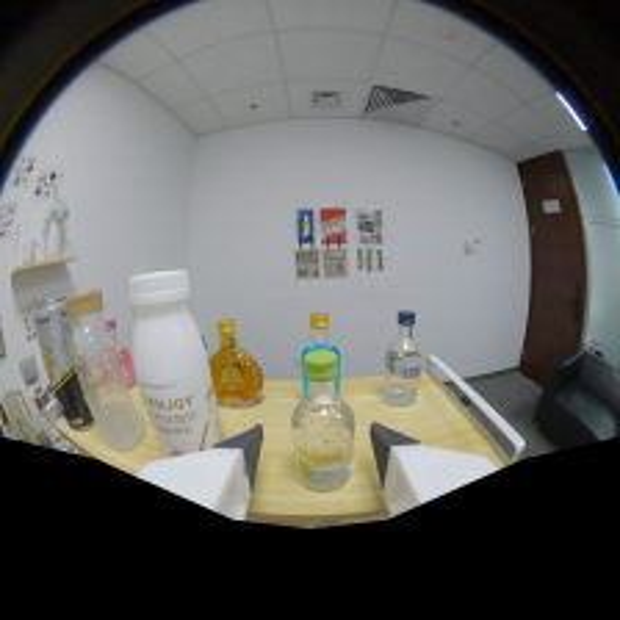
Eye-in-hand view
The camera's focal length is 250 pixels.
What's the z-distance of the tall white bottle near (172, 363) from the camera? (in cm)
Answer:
11.5 centimeters
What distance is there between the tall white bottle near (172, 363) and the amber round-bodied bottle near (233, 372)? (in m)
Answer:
0.124 meters
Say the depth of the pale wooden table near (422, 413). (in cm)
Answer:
21.1 centimeters
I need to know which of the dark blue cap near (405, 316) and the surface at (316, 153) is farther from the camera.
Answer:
The surface at (316, 153)
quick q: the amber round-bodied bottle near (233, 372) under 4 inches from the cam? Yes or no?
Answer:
No
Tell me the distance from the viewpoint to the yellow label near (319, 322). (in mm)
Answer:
222 millimeters
